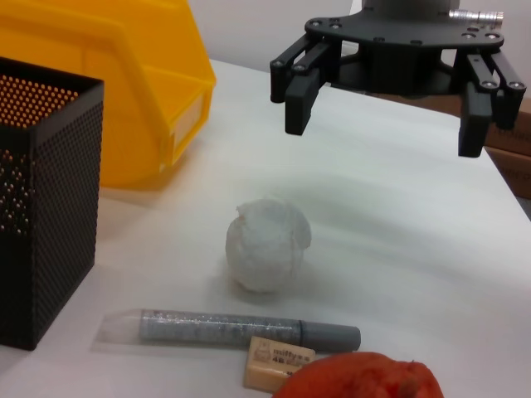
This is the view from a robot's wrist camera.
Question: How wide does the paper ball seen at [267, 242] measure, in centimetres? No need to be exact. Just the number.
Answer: 5

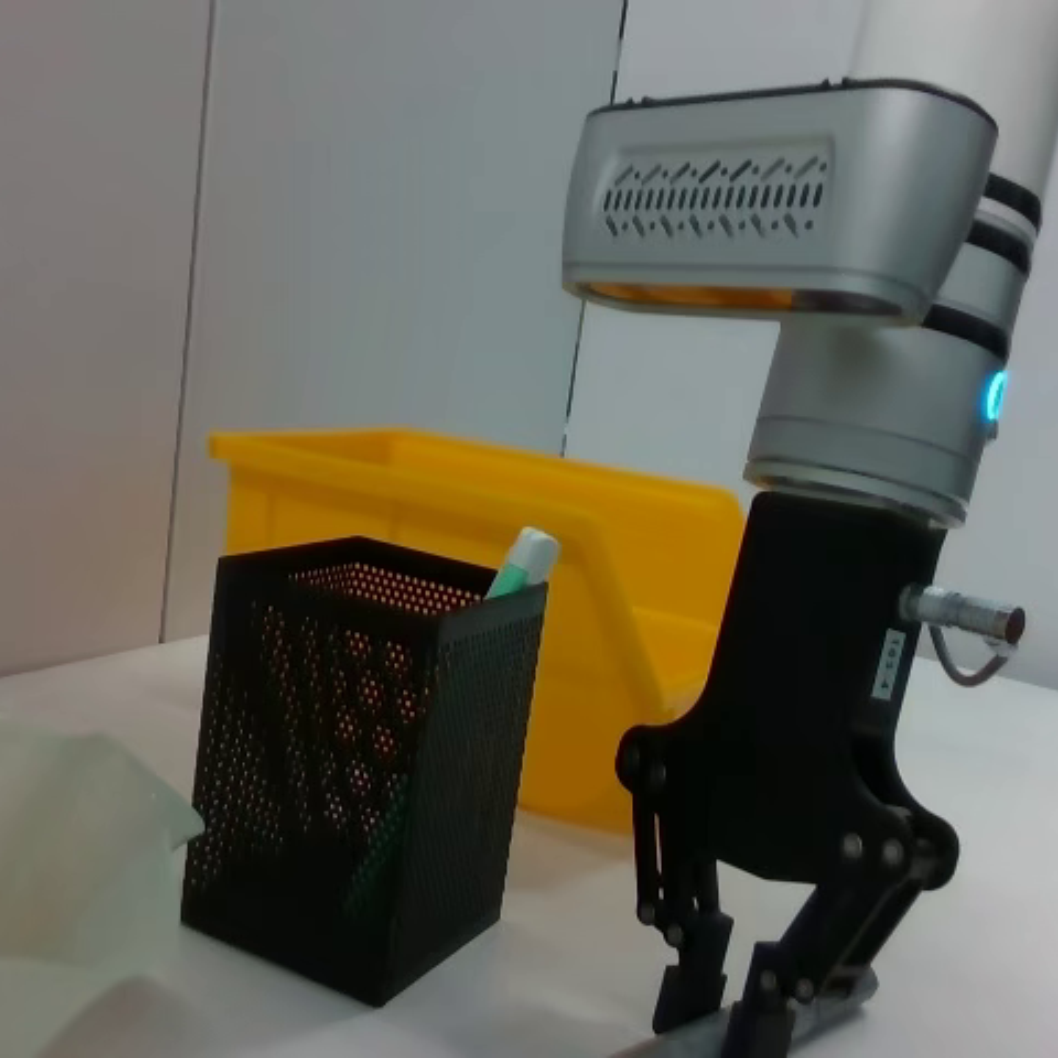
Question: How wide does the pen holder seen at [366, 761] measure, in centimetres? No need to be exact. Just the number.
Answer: 10

